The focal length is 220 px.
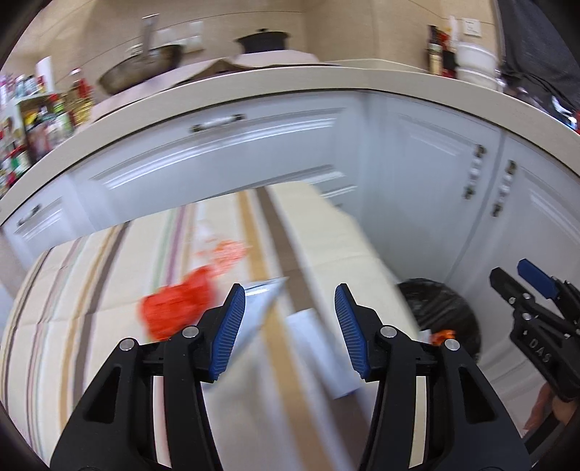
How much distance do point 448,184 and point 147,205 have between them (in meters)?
0.72

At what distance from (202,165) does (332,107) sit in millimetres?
364

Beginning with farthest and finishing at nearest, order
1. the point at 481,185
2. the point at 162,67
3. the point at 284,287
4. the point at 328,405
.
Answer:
the point at 162,67 → the point at 481,185 → the point at 284,287 → the point at 328,405

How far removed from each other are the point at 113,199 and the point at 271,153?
0.42m

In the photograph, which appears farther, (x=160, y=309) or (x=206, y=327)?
(x=160, y=309)

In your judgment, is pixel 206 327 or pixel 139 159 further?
pixel 139 159

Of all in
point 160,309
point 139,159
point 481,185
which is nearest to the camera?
point 160,309

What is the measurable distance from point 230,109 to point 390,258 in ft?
2.19

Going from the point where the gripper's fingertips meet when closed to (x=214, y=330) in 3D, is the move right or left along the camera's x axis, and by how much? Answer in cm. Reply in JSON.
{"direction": "left", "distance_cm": 3.1}

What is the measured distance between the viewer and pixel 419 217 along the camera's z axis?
53.6 centimetres

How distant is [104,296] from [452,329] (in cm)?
69.1

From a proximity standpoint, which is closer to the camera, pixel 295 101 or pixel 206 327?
pixel 206 327

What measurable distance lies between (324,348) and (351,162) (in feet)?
1.98

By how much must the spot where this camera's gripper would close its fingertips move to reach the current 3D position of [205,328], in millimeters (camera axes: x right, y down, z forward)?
(-35, 4, -49)

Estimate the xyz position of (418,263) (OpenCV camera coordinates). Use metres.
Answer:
(0.380, 0.086, 0.588)

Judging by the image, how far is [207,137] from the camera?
44.6cm

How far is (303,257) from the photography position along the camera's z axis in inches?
10.24

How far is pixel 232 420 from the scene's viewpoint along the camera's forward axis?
0.13 metres

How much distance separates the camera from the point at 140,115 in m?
0.33

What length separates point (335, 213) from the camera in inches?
12.96

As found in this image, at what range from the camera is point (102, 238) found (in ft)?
1.11

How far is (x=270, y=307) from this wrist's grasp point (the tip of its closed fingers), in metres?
0.09

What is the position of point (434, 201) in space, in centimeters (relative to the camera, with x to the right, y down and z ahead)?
(35.3, -8.3, 46.9)

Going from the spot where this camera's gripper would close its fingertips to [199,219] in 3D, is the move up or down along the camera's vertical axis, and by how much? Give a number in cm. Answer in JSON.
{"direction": "up", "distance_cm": 6.0}

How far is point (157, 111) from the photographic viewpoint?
346 millimetres

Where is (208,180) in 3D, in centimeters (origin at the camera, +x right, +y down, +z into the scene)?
(-20.1, -13.1, 50.5)

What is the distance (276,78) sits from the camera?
1.333ft
